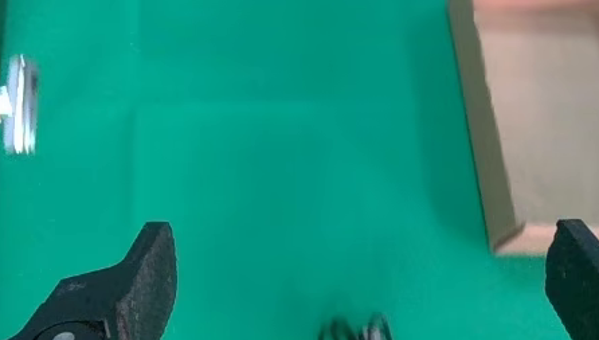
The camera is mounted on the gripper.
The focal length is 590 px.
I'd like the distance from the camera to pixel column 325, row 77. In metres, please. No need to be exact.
Pixel column 325, row 77 sits about 0.49 m away.
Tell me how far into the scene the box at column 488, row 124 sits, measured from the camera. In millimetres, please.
The depth is 456 mm.
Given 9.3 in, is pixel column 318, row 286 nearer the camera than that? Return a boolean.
False
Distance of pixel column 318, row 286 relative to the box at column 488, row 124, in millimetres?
About 184 mm apart.
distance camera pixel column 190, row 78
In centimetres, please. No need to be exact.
The camera is 48 cm from pixel column 190, row 78.
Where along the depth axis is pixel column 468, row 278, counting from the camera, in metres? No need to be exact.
I'd say 0.43 m.
